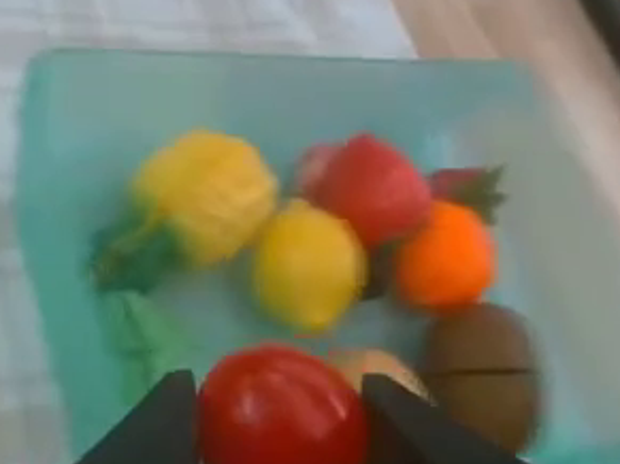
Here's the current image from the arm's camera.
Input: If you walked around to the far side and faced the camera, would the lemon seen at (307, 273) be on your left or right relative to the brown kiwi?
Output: Right.
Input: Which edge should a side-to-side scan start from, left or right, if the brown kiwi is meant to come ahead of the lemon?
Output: Right.
